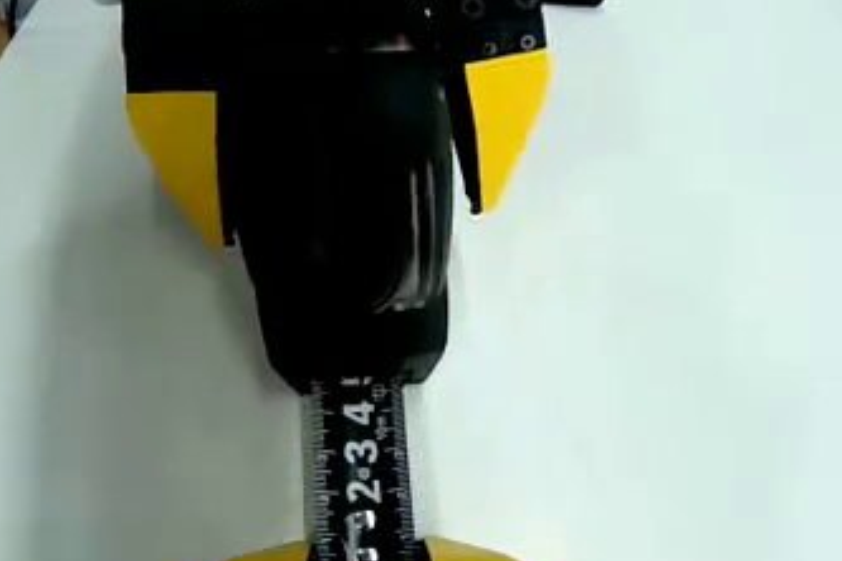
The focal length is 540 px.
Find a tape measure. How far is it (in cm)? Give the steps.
Pixel: (360, 504)
Edge pixels: (308, 483), (409, 476)
Size in the image = √((409 - 308)² + (483 - 476)²) = 101 px
Real size ≈ 2.4 cm
Distance from the camera = focal length · real size / size in the image = 540 · 2.4 / 101 = 12.8 cm
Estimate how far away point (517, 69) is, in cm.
10.4
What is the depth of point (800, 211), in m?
0.166
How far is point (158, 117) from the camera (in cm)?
10.3
